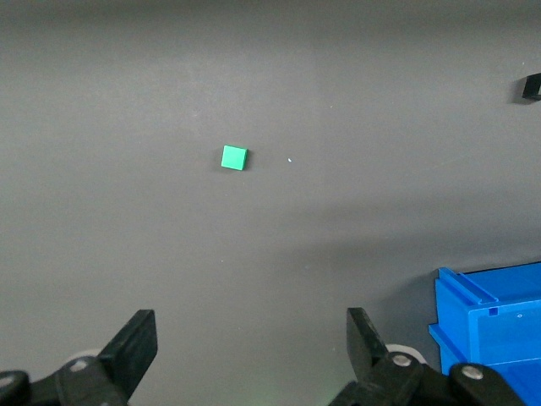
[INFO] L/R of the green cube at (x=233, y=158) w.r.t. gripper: Left.
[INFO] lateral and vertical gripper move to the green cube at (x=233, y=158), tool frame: 57 millimeters left / 108 millimeters up.
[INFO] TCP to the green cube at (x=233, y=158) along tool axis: 398 millimeters.
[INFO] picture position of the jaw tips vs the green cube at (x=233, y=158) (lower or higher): Lower.
